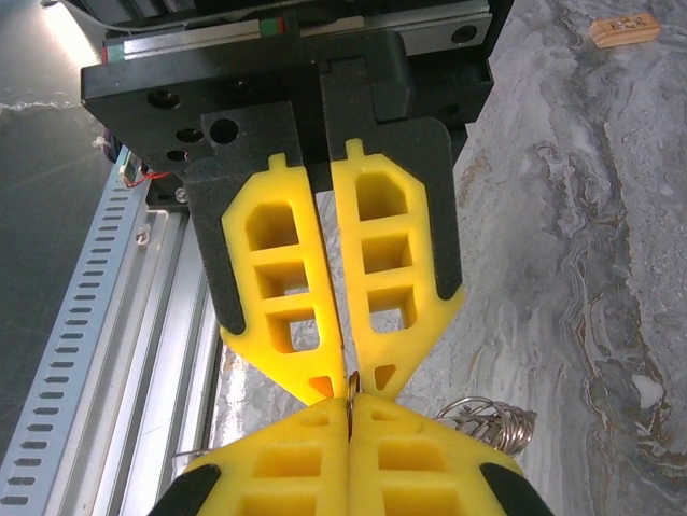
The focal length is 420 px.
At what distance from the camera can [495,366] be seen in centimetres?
29.0

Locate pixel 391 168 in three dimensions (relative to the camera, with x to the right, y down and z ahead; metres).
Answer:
(0.010, -0.019, 0.090)

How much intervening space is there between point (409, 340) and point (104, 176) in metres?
0.403

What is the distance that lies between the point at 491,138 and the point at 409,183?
342mm

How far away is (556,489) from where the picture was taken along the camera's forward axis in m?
0.251

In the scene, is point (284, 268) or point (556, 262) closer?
point (284, 268)

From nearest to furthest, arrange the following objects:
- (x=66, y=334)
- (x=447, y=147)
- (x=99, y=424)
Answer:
1. (x=447, y=147)
2. (x=99, y=424)
3. (x=66, y=334)

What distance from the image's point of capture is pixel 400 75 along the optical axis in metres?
0.090

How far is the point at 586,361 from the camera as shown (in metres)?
0.287

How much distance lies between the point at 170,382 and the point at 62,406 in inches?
3.01

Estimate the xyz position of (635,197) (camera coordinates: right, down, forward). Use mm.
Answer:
(247, -51, 351)

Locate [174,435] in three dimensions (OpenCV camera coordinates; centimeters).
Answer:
(-11.3, 12.0, 28.1)

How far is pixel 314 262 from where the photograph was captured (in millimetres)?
91

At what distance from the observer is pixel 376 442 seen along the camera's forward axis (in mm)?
71

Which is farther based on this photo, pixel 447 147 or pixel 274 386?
pixel 274 386

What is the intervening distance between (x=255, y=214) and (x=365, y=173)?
0.083 feet

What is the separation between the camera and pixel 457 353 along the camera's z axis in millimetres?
296

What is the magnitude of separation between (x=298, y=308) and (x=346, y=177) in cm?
3.0

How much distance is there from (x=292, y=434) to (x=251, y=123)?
0.065 m

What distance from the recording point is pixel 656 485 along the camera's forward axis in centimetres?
24.9

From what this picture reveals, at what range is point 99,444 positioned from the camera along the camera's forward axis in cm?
28.0

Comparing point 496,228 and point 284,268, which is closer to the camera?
point 284,268

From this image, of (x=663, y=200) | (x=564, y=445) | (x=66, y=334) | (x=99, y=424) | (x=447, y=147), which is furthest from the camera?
(x=663, y=200)
